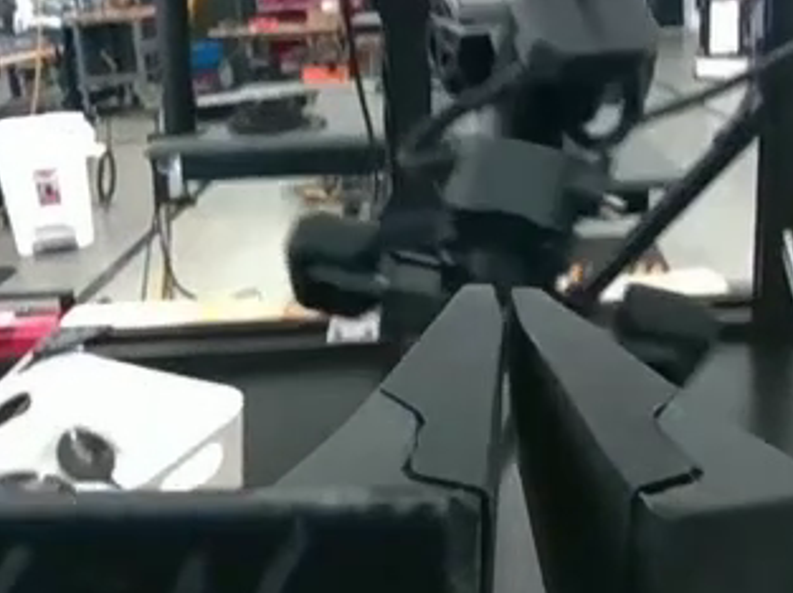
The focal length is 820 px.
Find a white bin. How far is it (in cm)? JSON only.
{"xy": [41, 145], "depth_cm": 352.2}
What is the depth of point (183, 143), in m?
1.179
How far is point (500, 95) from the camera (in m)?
0.381
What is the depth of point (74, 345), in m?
0.838
